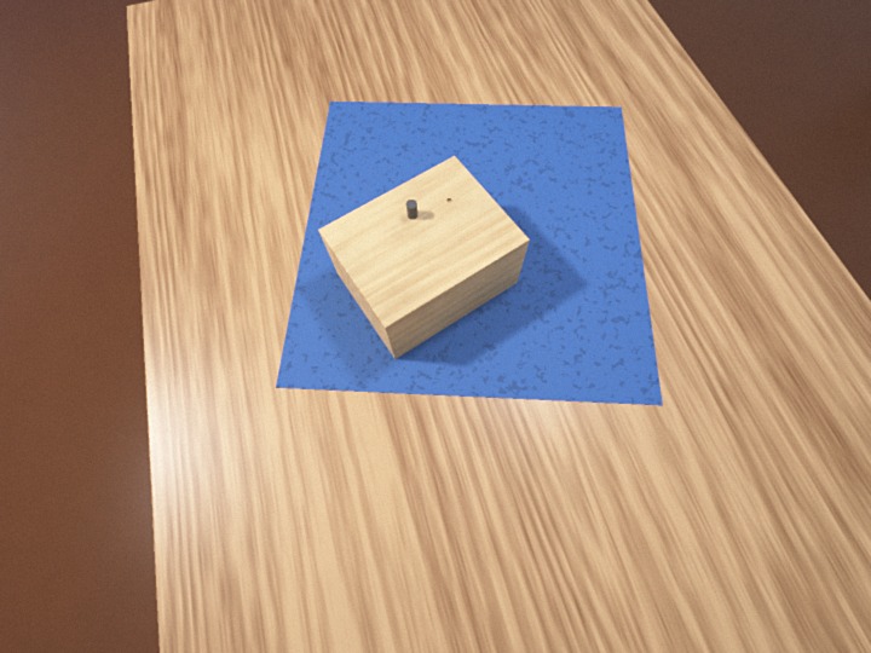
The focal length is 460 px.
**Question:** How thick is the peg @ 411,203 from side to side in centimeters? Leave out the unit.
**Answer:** 1

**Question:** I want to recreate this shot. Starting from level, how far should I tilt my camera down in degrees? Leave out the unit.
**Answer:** 67

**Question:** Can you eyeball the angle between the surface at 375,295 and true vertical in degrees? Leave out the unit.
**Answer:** 90

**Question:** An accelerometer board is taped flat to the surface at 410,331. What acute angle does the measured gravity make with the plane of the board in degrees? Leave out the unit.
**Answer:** 0

